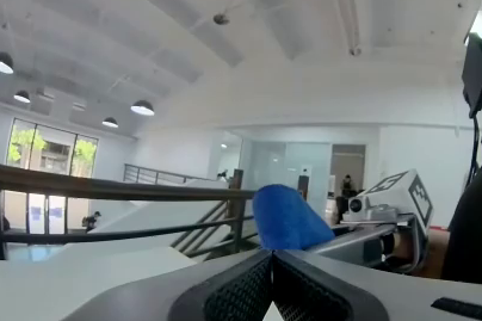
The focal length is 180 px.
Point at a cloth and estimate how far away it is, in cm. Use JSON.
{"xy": [285, 221], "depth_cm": 14.8}
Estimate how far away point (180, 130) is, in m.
4.79
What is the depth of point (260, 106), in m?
3.58
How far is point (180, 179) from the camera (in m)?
4.66
